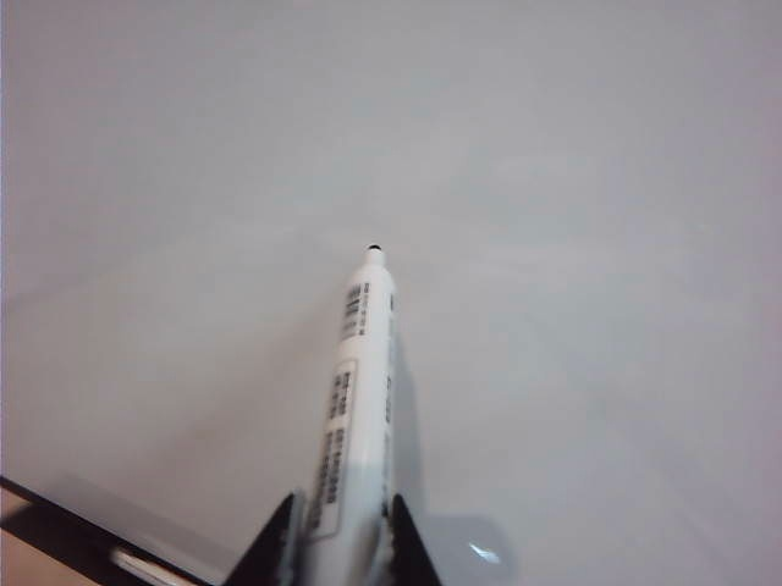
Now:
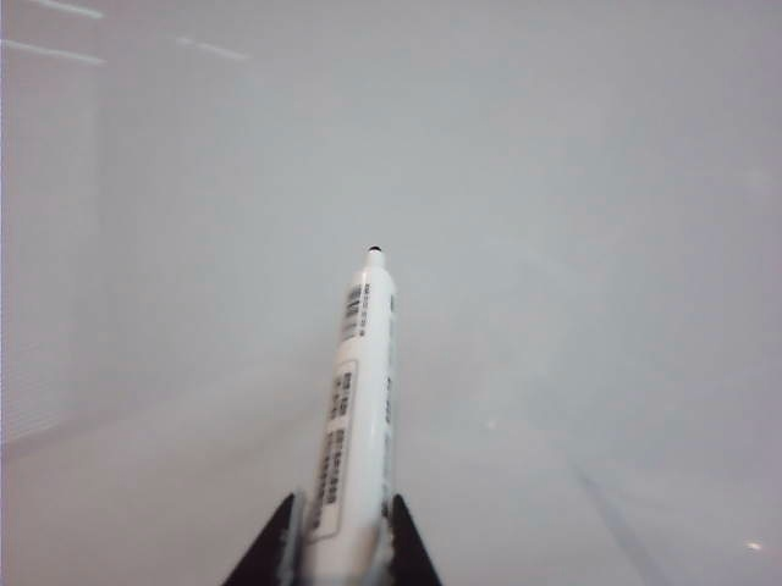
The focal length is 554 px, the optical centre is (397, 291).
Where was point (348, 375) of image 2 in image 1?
moved
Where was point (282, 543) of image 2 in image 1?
on the gripper
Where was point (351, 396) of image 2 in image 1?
moved
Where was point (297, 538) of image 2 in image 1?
on the gripper
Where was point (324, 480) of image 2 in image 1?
on the gripper
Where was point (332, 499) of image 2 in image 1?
on the gripper
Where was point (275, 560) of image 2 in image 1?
on the gripper
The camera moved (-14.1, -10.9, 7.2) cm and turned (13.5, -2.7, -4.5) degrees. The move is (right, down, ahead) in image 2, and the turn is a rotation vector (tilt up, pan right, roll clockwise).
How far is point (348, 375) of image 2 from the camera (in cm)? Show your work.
In image 1: it moved, so can't triangulate
Depth by eye ≈ 12.6 cm
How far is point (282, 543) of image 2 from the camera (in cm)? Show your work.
In image 1: it moves with the camera, so can't triangulate
Depth by eye ≈ 8.3 cm
